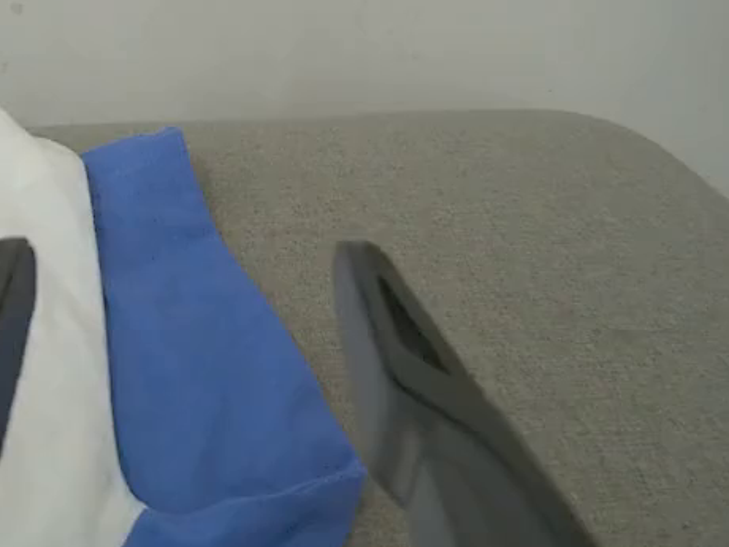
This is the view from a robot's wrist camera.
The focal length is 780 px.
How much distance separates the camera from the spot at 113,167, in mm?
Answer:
Close to 379 millimeters.
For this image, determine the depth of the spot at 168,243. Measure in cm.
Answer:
I'd estimate 35 centimeters.
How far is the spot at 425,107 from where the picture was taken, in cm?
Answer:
About 66 centimeters from the camera.
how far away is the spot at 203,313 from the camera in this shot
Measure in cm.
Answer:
It's roughly 32 centimeters from the lens.
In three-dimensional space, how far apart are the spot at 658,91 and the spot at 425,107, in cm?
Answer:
About 20 centimeters apart.
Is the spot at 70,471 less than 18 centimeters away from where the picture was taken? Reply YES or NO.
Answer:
NO.
